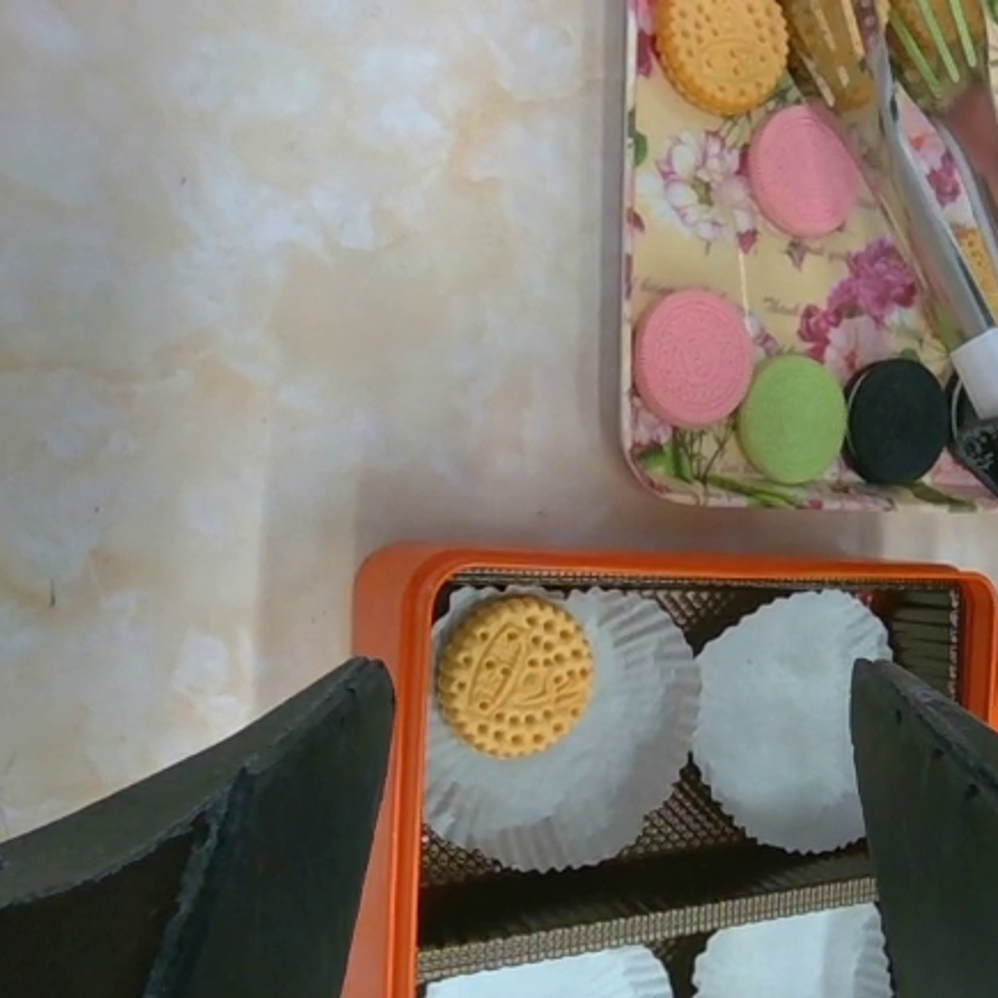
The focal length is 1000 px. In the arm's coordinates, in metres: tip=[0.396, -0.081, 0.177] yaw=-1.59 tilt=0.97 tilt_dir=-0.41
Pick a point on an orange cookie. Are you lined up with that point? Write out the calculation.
Orange cookie: pixel (712, 69)
Going straight down, the gripper lands at: (403, 629)
Offset right in the picture: about 0.110 m
Offset up in the picture: about 0.175 m
Picture right, in the arm's axes = (cos(yaw), sin(yaw)) = (cos(-1.59), sin(-1.59)) = (-0.019, -1.000)
Picture up, in the arm's axes = (-sin(yaw), cos(yaw)) = (1.000, -0.019)
Move = offset right * picture right + offset up * picture up = 0.110 * (-0.019, -1.000) + 0.175 * (1.000, -0.019) = (0.173, -0.113) m
Target = tip + move = (0.396, -0.081) + (0.173, -0.113) = (0.569, -0.194) m
Distance to move = sqrt(0.173^2 + (-0.113)^2) = 0.207 m
Lined up (within 0.02 m)? 0.207 >= 0.02, so no
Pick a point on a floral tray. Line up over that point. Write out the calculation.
Floral tray: pixel (827, 292)
Going straight down, the gripper lands at: (403, 629)
Offset right in the picture: about 0.168 m
Offset up in the picture: about 0.113 m
Picture right, in the arm's axes = (cos(yaw), sin(yaw)) = (cos(-1.59), sin(-1.59)) = (-0.019, -1.000)
Picture up, in the arm's axes = (-sin(yaw), cos(yaw)) = (1.000, -0.019)
Move = offset right * picture right + offset up * picture up = 0.168 * (-0.019, -1.000) + 0.113 * (1.000, -0.019) = (0.110, -0.170) m
Target = tip + move = (0.396, -0.081) + (0.110, -0.170) = (0.506, -0.251) m
Distance to move = sqrt(0.110^2 + (-0.170)^2) = 0.202 m
Lined up before moving (within 0.02 m)? 0.202 >= 0.02, so no
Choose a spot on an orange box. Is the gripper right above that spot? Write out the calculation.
Orange box: pixel (409, 572)
Going straight down, the gripper lands at: (403, 629)
Offset right in the picture: about 0.004 m
Offset up in the picture: about 0.014 m
Picture right, in the arm's axes = (cos(yaw), sin(yaw)) = (cos(-1.59), sin(-1.59)) = (-0.019, -1.000)
Picture up, in the arm's axes = (-sin(yaw), cos(yaw)) = (1.000, -0.019)
Move = offset right * picture right + offset up * picture up = 0.004 * (-0.019, -1.000) + 0.014 * (1.000, -0.019) = (0.014, -0.004) m
Target = tip + move = (0.396, -0.081) + (0.014, -0.004) = (0.410, -0.085) m
Distance to move = sqrt(0.014^2 + (-0.004)^2) = 0.015 m
Lined up (within 0.02 m)? 0.015 < 0.02, so yes
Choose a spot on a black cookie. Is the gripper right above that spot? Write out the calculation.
Black cookie: pixel (902, 418)
Going straight down, the gripper lands at: (403, 629)
Offset right in the picture: about 0.197 m
Offset up in the picture: about 0.068 m
Picture right, in the arm's axes = (cos(yaw), sin(yaw)) = (cos(-1.59), sin(-1.59)) = (-0.019, -1.000)
Picture up, in the arm's axes = (-sin(yaw), cos(yaw)) = (1.000, -0.019)
Move = offset right * picture right + offset up * picture up = 0.197 * (-0.019, -1.000) + 0.068 * (1.000, -0.019) = (0.064, -0.198) m
Target = tip + move = (0.396, -0.081) + (0.064, -0.198) = (0.460, -0.279) m
Distance to move = sqrt(0.064^2 + (-0.198)^2) = 0.208 m
Lined up (within 0.02 m)? 0.208 >= 0.02, so no
